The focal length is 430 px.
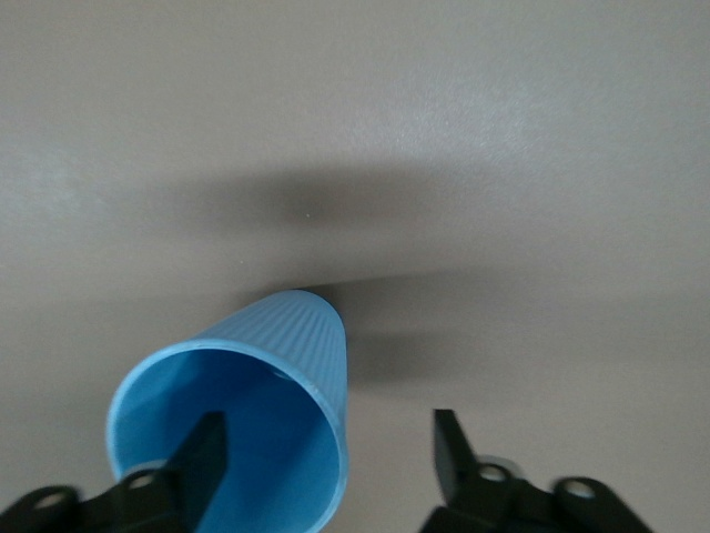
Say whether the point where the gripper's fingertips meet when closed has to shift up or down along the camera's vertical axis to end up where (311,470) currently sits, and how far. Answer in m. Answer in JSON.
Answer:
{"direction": "down", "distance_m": 0.020}

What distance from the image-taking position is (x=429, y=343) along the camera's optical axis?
0.796 feet

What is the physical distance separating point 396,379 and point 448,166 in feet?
0.403

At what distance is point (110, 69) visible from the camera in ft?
0.738

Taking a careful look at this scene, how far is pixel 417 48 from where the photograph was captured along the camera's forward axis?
0.209 metres

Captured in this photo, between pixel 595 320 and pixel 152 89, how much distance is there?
0.267 m

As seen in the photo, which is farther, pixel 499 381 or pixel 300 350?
pixel 499 381

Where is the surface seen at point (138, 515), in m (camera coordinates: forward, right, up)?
(0.092, -0.048, -0.054)

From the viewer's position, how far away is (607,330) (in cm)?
23.1

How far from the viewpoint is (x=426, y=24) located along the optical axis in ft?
0.677

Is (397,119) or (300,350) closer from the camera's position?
(300,350)

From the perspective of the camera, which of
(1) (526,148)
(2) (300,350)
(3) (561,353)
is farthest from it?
(3) (561,353)

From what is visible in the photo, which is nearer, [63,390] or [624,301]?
[624,301]

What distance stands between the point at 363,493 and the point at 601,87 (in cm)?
26.3

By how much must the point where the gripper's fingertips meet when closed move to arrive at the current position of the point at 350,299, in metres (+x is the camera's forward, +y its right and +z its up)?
(0.079, 0.006, 0.042)

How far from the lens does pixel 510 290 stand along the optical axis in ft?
0.760

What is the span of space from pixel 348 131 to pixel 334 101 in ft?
0.054

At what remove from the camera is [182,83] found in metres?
0.223

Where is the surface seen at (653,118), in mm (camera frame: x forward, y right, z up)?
(206, 143, 73)

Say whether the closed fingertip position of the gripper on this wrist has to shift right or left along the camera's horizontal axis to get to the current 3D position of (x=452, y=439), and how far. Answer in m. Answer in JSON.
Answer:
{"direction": "right", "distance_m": 0.039}

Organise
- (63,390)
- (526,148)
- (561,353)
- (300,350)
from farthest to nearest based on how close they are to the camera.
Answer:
(63,390) → (561,353) → (526,148) → (300,350)

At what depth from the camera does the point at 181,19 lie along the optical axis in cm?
21.6

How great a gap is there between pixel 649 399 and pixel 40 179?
14.37 inches

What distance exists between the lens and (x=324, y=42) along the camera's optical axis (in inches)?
8.36

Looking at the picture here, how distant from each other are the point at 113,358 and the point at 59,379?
0.139 feet

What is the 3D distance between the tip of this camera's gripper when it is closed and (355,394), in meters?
0.092

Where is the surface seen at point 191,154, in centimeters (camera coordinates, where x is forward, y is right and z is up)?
(23.1, -9.0, 6.1)
